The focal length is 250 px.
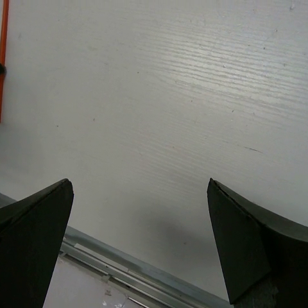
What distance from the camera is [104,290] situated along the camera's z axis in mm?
290

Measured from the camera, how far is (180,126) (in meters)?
0.257

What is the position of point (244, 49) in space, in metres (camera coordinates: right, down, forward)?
(0.084, -0.098, 0.235)

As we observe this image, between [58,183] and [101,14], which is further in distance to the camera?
[101,14]

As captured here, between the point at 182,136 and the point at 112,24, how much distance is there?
0.142m

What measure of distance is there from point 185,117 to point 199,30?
0.085m

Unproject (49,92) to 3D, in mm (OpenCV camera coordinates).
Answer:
(-126, -74, 299)

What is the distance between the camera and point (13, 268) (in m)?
0.084

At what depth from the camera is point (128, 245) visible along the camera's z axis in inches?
11.16

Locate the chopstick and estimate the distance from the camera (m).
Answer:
[3,45], 0.312 m

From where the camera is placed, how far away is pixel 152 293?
0.279 metres

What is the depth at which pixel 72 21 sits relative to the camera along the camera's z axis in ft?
0.931

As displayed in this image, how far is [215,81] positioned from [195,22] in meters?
0.061

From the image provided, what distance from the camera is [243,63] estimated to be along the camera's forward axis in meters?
0.236

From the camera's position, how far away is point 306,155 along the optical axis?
226mm

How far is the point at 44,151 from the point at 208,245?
0.723 ft

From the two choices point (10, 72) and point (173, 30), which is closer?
point (173, 30)

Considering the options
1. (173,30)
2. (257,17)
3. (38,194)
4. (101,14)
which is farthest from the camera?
(101,14)
